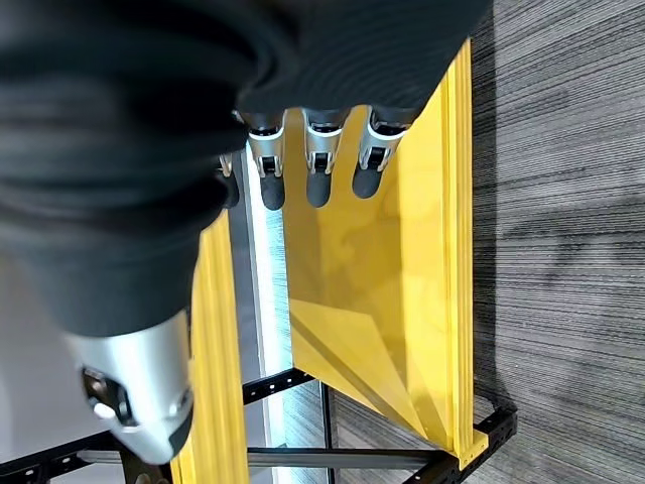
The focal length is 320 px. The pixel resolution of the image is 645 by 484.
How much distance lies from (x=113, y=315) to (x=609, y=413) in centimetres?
57.5

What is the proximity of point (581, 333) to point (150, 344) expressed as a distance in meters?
0.529

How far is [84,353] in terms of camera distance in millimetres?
73

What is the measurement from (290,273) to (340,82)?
2.145 feet

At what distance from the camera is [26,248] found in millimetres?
55

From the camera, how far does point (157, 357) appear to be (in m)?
0.077

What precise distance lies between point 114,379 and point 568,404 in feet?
1.871

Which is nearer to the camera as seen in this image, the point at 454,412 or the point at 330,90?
the point at 330,90

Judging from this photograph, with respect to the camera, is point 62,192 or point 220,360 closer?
point 62,192

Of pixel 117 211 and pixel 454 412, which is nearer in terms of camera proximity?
pixel 117 211

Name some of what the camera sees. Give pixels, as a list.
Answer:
- shelf [403,292]

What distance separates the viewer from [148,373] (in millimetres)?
77

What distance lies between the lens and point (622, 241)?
1.219 ft

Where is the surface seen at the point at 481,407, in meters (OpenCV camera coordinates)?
(0.294, 0.254, 0.535)

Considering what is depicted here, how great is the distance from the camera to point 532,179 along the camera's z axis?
1.427 ft

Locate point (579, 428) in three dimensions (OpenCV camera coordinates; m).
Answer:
(0.372, 0.233, 0.427)

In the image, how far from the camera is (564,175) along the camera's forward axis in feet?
1.335

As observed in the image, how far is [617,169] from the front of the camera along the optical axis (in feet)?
1.202
